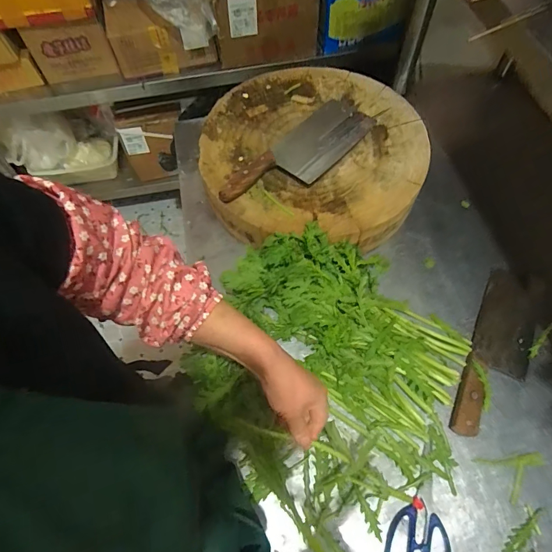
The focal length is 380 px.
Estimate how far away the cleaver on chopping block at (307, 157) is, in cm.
66.1
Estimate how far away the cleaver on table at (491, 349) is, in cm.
57.9
